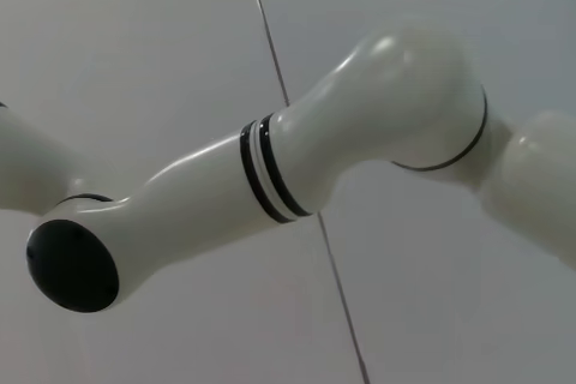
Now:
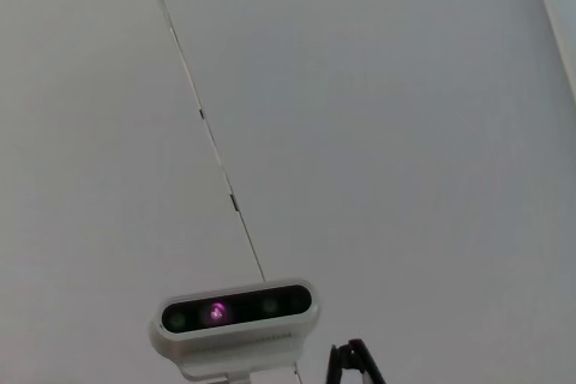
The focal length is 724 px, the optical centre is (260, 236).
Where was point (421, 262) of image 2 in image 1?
[508, 304]
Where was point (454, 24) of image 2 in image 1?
[543, 75]
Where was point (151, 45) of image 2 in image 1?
[254, 75]
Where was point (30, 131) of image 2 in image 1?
[134, 146]
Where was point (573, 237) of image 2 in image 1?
out of view
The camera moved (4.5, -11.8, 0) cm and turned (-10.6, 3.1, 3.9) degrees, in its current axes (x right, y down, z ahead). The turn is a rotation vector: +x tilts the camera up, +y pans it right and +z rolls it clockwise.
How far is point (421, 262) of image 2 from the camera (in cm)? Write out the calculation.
Match in image 1: (508, 304)
Lens distortion: small
Without the rotation = (508, 304) rotated by (10.6, -3.1, -3.9) degrees = (465, 154)
Parallax in y = 154 - 262 = -108 px
Pixels from centre = 154 - 236 = -82 px
Depth = (focal length × move down - pixels from centre × move ahead) / parallax = (724 × (-11.8) - (-82) × 0) / (-108) = (-8543.2 - 0) / (-108) = -8543.2 / (-108) = 79.1 cm
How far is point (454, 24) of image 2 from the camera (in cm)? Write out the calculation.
Match in image 1: (543, 75)
Lens distortion: small
Without the rotation = (543, 75) rotated by (10.6, -3.1, -3.9) degrees = (498, -87)
Parallax in y = -87 - 24 = -111 px
Pixels from centre = -87 - 236 = -323 px
Depth = (focal length × move down - pixels from centre × move ahead) / parallax = (724 × (-11.8) - (-323) × 0) / (-111) = (-8543.2 - 0) / (-111) = -8543.2 / (-111) = 77.0 cm
